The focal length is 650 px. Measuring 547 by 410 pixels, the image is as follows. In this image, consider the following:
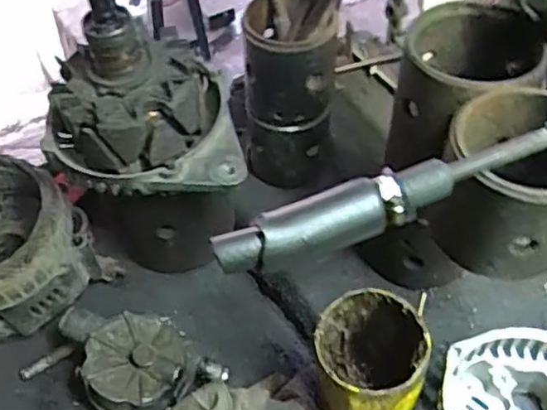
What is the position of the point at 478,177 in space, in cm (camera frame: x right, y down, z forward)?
(10.9, -1.4, 34.7)

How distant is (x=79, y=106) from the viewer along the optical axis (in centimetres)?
46.0

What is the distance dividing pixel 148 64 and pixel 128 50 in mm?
23

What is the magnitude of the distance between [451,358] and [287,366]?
5.33 inches

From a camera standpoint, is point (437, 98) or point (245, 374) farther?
point (245, 374)

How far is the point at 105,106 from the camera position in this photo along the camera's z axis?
17.83 inches

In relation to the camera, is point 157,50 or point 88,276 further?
point 88,276

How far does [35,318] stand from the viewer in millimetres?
546

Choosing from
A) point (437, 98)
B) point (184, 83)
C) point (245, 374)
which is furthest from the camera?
point (245, 374)

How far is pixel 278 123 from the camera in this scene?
579 mm

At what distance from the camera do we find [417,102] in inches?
17.04

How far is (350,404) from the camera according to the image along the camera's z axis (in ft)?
1.367

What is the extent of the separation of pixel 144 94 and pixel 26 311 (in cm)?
21.6

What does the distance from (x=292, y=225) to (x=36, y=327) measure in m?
0.339

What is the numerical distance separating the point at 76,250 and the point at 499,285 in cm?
36.9

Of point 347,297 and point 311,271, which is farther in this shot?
point 311,271

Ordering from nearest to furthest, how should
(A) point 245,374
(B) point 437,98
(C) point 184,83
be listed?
(B) point 437,98, (C) point 184,83, (A) point 245,374

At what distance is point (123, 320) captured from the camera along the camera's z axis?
0.509m

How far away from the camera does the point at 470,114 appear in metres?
0.381

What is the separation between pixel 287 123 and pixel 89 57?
0.638ft

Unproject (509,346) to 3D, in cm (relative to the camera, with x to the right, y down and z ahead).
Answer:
(17.5, 10.6, 47.9)

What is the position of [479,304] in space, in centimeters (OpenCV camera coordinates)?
(17.9, 8.7, 56.3)

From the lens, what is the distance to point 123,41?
0.429m
